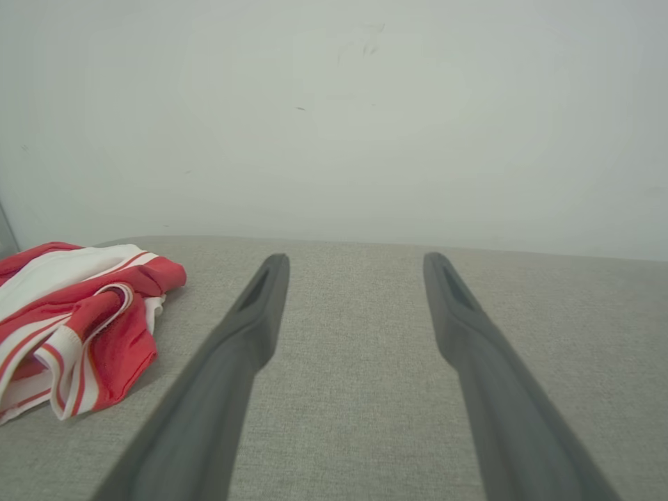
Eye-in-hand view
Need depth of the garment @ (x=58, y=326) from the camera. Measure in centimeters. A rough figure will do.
25 cm, roughly.

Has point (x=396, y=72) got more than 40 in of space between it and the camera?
no

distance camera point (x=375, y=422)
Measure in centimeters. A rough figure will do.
23 cm.

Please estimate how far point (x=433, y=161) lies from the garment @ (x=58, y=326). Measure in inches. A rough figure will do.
roughly 21 in

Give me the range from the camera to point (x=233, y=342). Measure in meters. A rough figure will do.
Point (x=233, y=342) sits about 0.08 m away.

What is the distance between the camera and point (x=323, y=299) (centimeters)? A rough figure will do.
Looks like 36 cm.

